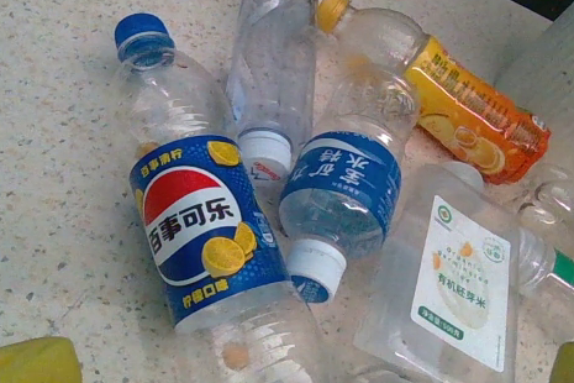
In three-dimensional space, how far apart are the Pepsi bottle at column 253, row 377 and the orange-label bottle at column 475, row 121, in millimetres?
Just about 255 millimetres.
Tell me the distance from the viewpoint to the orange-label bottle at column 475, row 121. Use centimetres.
35.8 centimetres, roughly.
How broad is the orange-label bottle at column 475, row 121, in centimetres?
5.6 centimetres
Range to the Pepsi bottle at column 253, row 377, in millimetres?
I'd estimate 190 millimetres.
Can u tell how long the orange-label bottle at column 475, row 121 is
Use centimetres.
11.9 centimetres.
